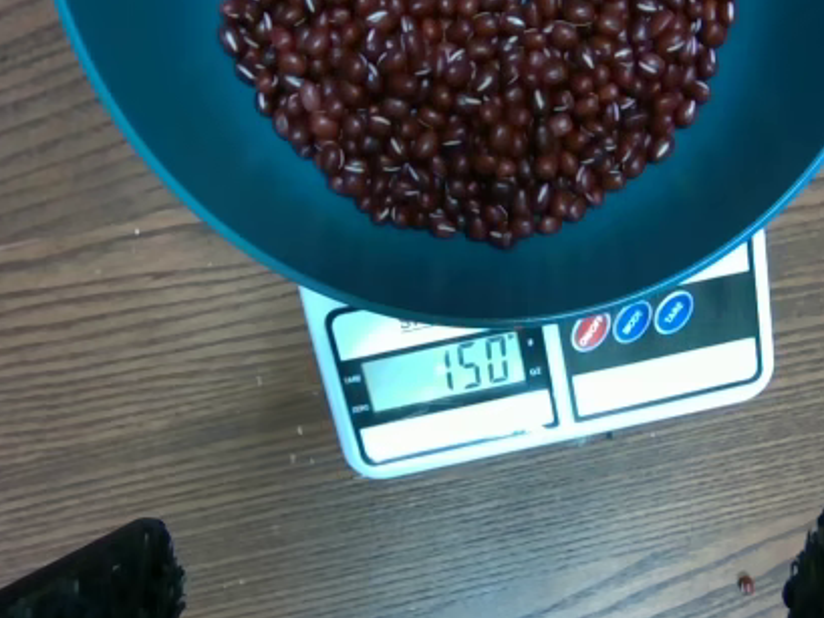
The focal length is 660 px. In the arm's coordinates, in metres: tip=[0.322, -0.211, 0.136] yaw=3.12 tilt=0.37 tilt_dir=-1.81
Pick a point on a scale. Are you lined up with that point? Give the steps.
Scale: at (450, 395)
Where the gripper would land: (466, 390)
Error right in the picture ≈ -0.006 m
Error up in the picture ≈ -0.002 m
Picture right, in the arm's axes = (cos(yaw), sin(yaw)) = (cos(3.12), sin(3.12)) = (-1.000, 0.022)
Picture up, in the arm's axes = (-sin(yaw), cos(yaw)) = (-0.022, -1.000)
Move = error right × picture right + error up × picture up = -0.006 × (-1.000, 0.022) + (-0.002) × (-0.022, -1.000) = (0.006, 0.002) m
New position = tip + move = (0.322, -0.211) + (0.006, 0.002) = (0.328, -0.209) m
Distance to move = √(0.006² + 0.002²) = 0.006 m
Lined up (within 0.02 m)? 0.006 < 0.02, so yes
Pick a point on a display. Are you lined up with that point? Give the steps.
Display: at (478, 365)
Where the gripper would land: (466, 390)
Error right in the picture ≈ 0.004 m
Error up in the picture ≈ 0.009 m
Picture right, in the arm's axes = (cos(yaw), sin(yaw)) = (cos(3.12), sin(3.12)) = (-1.000, 0.022)
Picture up, in the arm's axes = (-sin(yaw), cos(yaw)) = (-0.022, -1.000)
Move = error right × picture right + error up × picture up = 0.004 × (-1.000, 0.022) + 0.009 × (-0.022, -1.000) = (-0.004, -0.009) m
New position = tip + move = (0.322, -0.211) + (-0.004, -0.009) = (0.318, -0.220) m
Distance to move = √((-0.004)² + (-0.009)²) = 0.010 m
Lined up (within 0.02 m)? 0.010 < 0.02, so yes
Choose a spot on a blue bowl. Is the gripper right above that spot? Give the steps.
Blue bowl: at (812, 33)
Where the gripper would land: (466, 390)
Error right in the picture ≈ 0.077 m
Error up in the picture ≈ 0.097 m
Picture right, in the arm's axes = (cos(yaw), sin(yaw)) = (cos(3.12), sin(3.12)) = (-1.000, 0.022)
Picture up, in the arm's axes = (-sin(yaw), cos(yaw)) = (-0.022, -1.000)
Move = error right × picture right + error up × picture up = 0.077 × (-1.000, 0.022) + 0.097 × (-0.022, -1.000) = (-0.079, -0.095) m
New position = tip + move = (0.322, -0.211) + (-0.079, -0.095) = (0.243, -0.306) m
Distance to move = √((-0.079)² + (-0.095)²) = 0.124 m
Lined up (within 0.02 m)? 0.124 ≥ 0.02, so no
